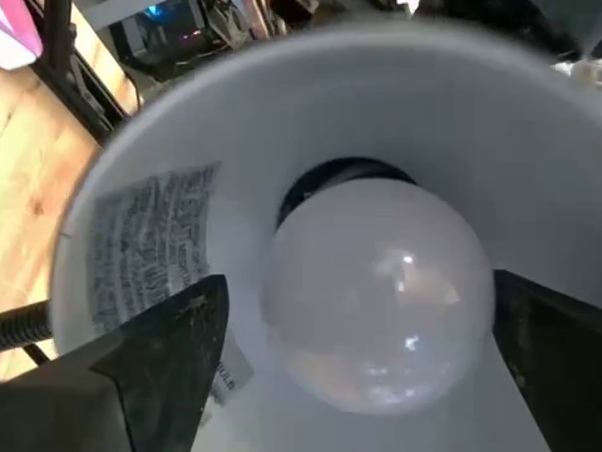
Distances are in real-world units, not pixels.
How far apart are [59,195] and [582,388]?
0.484 meters

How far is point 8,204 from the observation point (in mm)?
372

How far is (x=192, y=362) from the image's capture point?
0.091 meters

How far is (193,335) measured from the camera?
0.091 metres

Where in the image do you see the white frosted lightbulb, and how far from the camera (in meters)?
[378, 301], 0.089 meters

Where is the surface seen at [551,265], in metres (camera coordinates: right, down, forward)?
(0.064, 0.010, 0.102)

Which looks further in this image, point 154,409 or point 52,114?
point 52,114

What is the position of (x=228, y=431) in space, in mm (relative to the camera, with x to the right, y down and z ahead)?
(-23, 65, 131)

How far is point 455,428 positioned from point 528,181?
0.256ft

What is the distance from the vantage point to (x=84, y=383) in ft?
0.189

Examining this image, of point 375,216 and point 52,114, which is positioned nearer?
point 375,216

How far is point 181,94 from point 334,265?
4.7cm

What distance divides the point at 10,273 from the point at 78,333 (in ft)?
1.060

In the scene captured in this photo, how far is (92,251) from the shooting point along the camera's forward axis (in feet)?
0.305

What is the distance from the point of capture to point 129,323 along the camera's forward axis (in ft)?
0.254

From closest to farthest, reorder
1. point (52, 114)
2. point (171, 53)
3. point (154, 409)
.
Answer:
point (154, 409) < point (52, 114) < point (171, 53)

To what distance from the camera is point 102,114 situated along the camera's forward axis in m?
0.524

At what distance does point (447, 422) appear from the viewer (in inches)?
4.88
